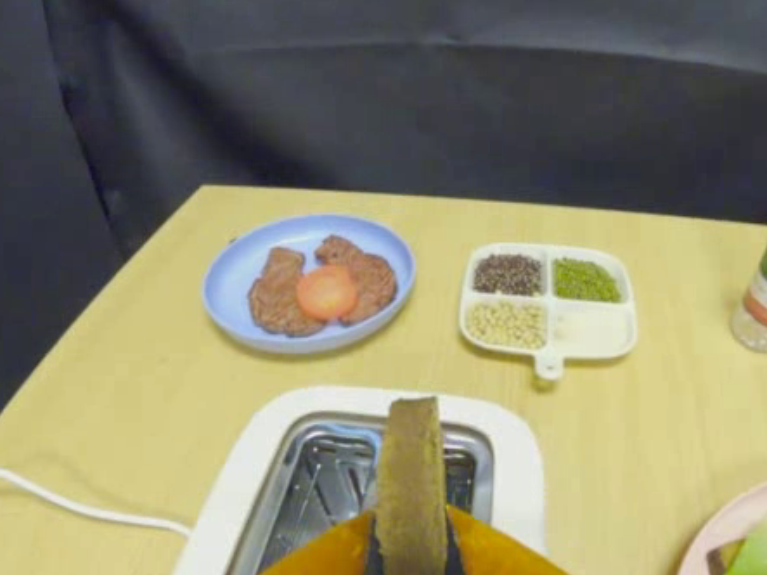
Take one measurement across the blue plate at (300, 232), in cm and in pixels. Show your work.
Real size ≈ 20.2 cm
Opposite edges: (203, 284), (411, 284)
Apparent size = 411 - 203 = 208 px
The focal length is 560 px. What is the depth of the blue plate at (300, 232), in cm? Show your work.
Depth = focal length * real size / apparent size = 560 * 20.2 / 208 = 54.4 cm
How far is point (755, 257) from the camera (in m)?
0.612
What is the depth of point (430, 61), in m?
0.691
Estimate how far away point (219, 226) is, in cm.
63.6
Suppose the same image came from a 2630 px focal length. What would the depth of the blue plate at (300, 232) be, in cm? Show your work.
Depth = focal length * real size / apparent size = 2630 * 20.2 / 208 = 255.4 cm
